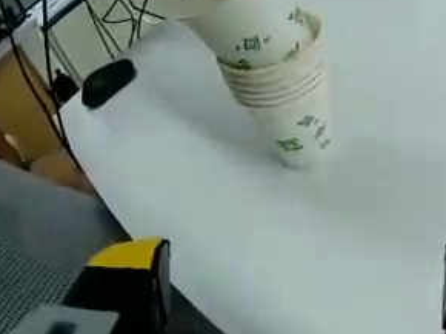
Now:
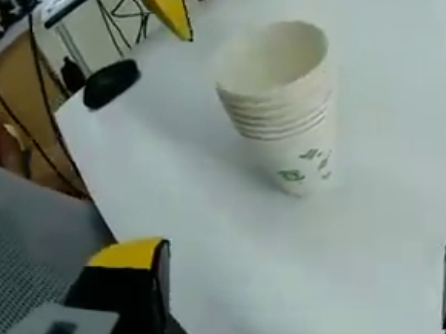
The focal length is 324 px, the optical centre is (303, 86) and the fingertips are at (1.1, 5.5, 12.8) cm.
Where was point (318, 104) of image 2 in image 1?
[311, 71]
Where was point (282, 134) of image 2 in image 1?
[279, 100]
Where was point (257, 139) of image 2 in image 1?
[256, 107]
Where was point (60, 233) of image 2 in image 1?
[66, 225]
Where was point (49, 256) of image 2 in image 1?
[57, 247]
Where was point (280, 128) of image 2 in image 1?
[277, 94]
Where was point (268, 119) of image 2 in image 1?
[266, 85]
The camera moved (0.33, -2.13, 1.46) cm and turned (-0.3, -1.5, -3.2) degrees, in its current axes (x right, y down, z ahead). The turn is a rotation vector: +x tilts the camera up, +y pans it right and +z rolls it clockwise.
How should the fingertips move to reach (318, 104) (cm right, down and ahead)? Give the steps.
Same point in image 1: (311, 71)
Lens distortion: small
Corrected for the turn = (311, 71) rotated by (0.3, 1.5, 3.2) degrees = (320, 70)
Parallax in y = 70 - 104 = -34 px
Pixels from centre = 70 - 86 = -16 px
Depth = (focal length × move down - pixels from centre × move ahead) / parallax = (324 × (-2.13) - (-16) × 1.46) / (-34) = (-690.12 - (-23.36)) / (-34) = -666.76 / (-34) = 19.6 cm
Right of the camera = (x - centre x) × depth / focal length = (318 - 303) × 19.6 / 324 = 0.9 cm
Down from the camera = (y - centre y) × depth / focal length = (104 - 86) × 19.6 / 324 = 1.1 cm
Offset = (right, down, depth) - fingertips = (0.9, 1.1, 19.6) - (1.1, 5.5, 12.8) = (-0.2, -4.4, 6.8) cm
Would closing now pinch that exact spot? no
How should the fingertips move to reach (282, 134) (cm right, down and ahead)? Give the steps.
Same point in image 1: (279, 100)
Lens distortion: small
Corrected for the turn = (279, 100) rotated by (0.3, 1.5, 3.2) degrees = (287, 97)
Parallax in y = 97 - 134 = -37 px
Pixels from centre = 97 - 86 = 11 px
Depth = (focal length × move down - pixels from centre × move ahead) / parallax = (324 × (-2.13) - 11 × 1.46) / (-37) = (-690.12 - 16.06) / (-37) = -706.18 / (-37) = 19.1 cm
Right of the camera = (x - centre x) × depth / focal length = (282 - 303) × 19.1 / 324 = -1.2 cm
Down from the camera = (y - centre y) × depth / focal length = (134 - 86) × 19.1 / 324 = 2.8 cm
Offset = (right, down, depth) - fingertips = (-1.2, 2.8, 19.1) - (1.1, 5.5, 12.8) = (-2.3, -2.7, 6.3) cm
Would closing now pinch that exact spot? no
